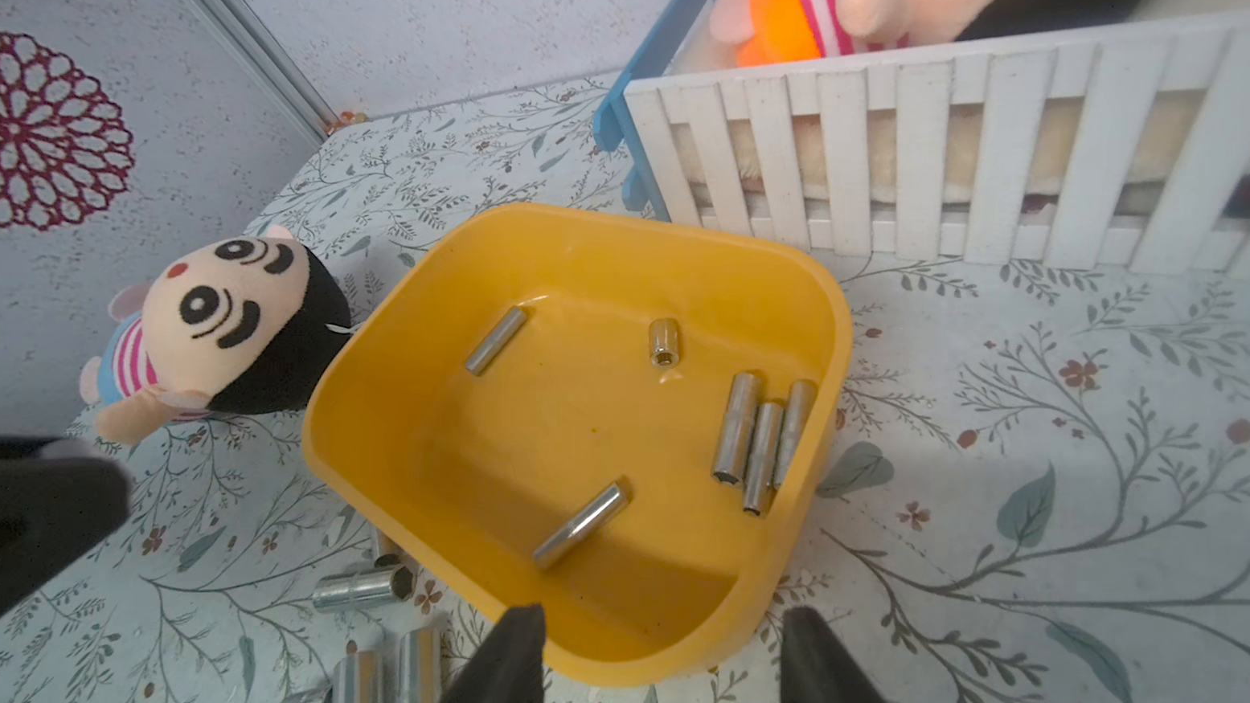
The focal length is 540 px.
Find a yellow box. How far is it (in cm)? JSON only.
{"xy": [464, 458], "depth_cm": 30.1}
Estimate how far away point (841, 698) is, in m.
0.071
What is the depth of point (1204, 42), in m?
0.168
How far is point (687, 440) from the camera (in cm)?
26.0
